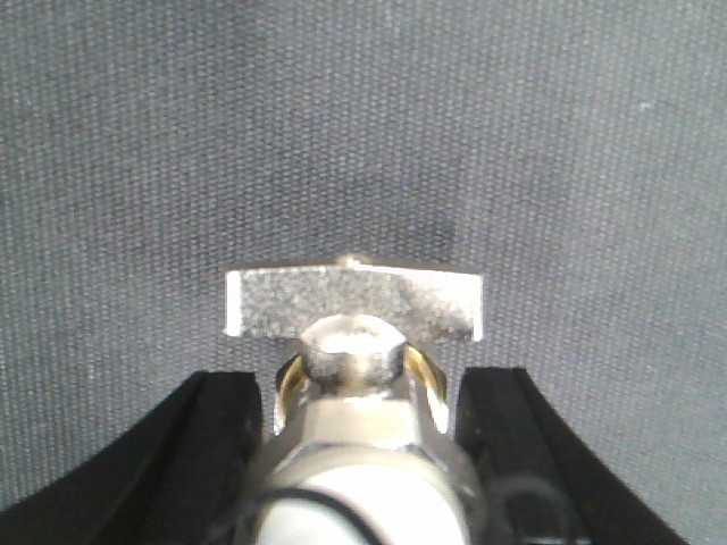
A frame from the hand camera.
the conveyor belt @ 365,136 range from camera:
6 in
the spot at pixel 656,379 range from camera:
6 in
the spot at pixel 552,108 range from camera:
6 in
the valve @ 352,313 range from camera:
4 in
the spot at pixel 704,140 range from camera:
5 in
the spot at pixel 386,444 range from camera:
3 in
